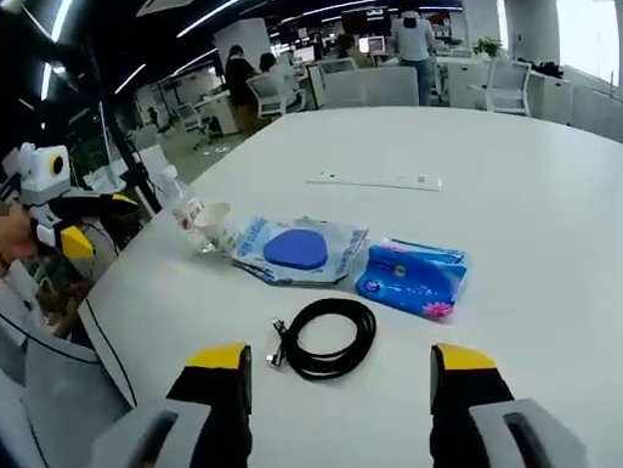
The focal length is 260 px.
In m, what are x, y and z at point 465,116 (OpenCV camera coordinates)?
(0.535, -0.421, 0.715)

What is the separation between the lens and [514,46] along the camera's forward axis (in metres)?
2.77

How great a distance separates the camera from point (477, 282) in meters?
0.28

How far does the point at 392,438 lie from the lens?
0.587 ft

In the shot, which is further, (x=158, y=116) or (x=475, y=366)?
(x=158, y=116)

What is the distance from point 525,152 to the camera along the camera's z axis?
18.51 inches

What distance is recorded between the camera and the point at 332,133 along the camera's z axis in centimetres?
79.7

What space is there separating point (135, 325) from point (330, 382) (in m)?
0.37

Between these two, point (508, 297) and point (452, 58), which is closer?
point (508, 297)

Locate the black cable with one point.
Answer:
(324, 337)

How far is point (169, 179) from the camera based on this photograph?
0.38 meters

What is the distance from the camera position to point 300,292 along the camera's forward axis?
0.35 metres

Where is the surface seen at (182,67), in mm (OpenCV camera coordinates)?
(-2996, -3679, 4315)

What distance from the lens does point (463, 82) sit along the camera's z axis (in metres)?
2.07

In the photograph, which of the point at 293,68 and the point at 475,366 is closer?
the point at 475,366

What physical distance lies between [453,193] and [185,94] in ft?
20.02

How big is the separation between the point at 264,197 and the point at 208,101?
447.3cm

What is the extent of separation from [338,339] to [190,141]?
519.6 centimetres
